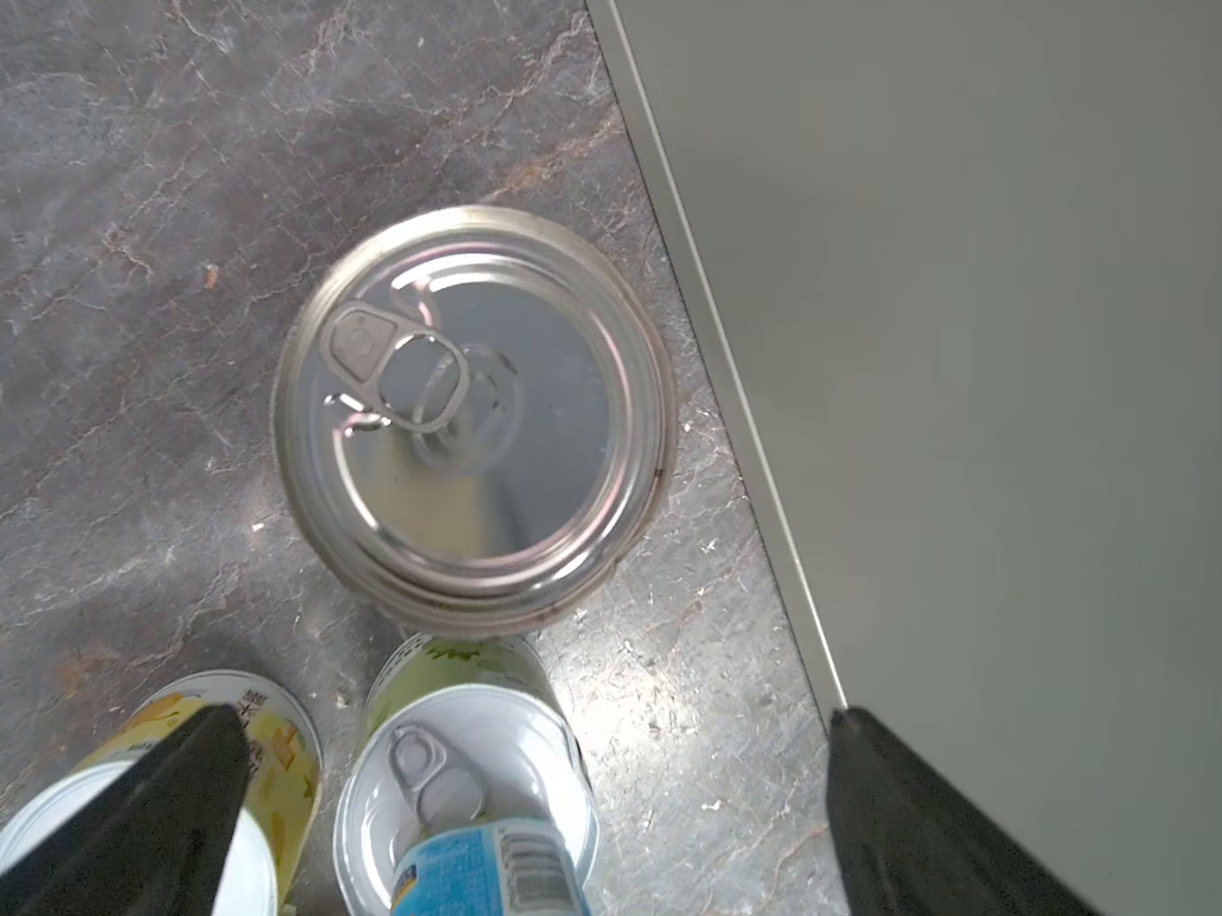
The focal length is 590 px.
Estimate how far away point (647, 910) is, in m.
0.234
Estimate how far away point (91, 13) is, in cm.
22.1
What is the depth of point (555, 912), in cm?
12.7
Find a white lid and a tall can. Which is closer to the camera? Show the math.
White lid: at (245, 904), depth ~ 15.6 cm
Tall can: at (473, 395), depth ~ 12.8 cm
Comparison: 12.8 < 15.6
Answer: tall can
